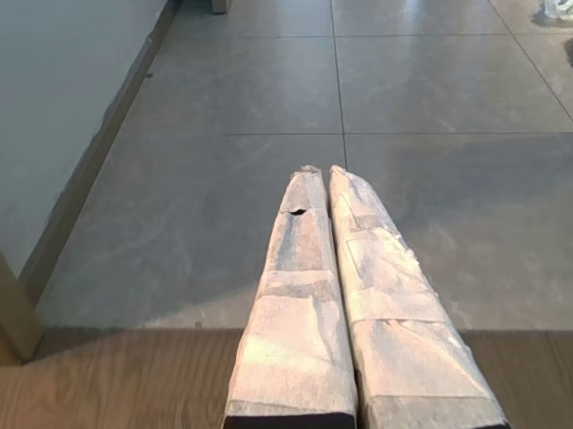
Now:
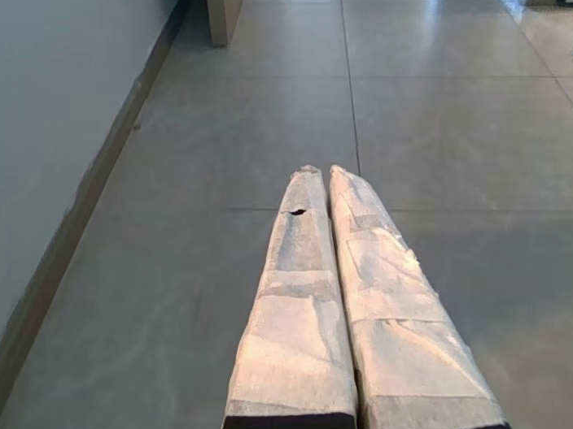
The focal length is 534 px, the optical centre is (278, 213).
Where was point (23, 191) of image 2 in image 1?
[65, 104]
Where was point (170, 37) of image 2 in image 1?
[175, 7]
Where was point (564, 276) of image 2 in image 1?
[506, 177]
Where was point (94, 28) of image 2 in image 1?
out of view
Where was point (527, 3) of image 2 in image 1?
out of view
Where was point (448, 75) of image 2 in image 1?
[421, 34]
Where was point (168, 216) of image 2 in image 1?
[179, 141]
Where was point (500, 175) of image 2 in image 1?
[460, 108]
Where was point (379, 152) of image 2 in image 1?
[358, 92]
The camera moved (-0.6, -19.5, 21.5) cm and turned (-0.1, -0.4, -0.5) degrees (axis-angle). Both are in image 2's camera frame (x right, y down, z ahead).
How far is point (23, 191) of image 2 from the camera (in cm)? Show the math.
Same point in image 1: (65, 104)
Lens distortion: small
With the camera's turn undone = (65, 104) rotated by (0.1, 0.4, 0.5) degrees = (70, 101)
Disparity in y = 101 - 191 = -90 px
Pixels from centre = 101 - 213 = -112 px
Depth = (focal length · move down - pixels from centre · move ahead) / disparity = (534 · (-19.5) - (-112) · 21.5) / (-90) = (-10413 - (-2408)) / (-90) = -8005 / (-90) = 88.9 cm
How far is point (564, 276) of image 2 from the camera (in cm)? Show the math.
Same point in image 1: (506, 177)
Lens distortion: small
With the camera's turn undone = (506, 177) rotated by (0.1, 0.4, 0.5) degrees = (511, 178)
Disparity in y = 178 - 276 = -98 px
Pixels from centre = 178 - 213 = -35 px
Depth = (focal length · move down - pixels from centre · move ahead) / disparity = (534 · (-19.5) - (-35) · 21.5) / (-98) = (-10413 - (-752.5)) / (-98) = -9660.5 / (-98) = 98.6 cm
